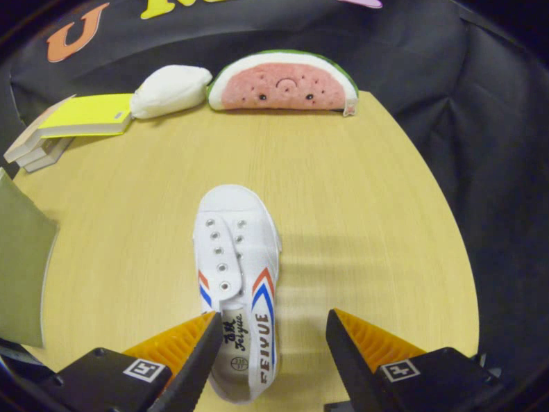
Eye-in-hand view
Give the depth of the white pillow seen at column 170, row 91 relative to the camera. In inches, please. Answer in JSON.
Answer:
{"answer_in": 14.4}
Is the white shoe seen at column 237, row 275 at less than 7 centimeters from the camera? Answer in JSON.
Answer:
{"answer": false}
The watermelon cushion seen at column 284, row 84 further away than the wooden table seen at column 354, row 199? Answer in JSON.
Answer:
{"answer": true}
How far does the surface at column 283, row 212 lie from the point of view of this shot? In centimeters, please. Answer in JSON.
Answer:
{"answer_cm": 26.8}
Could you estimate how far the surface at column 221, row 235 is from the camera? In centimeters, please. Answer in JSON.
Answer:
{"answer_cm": 18.9}
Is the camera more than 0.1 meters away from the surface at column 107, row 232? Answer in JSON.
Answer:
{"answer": true}
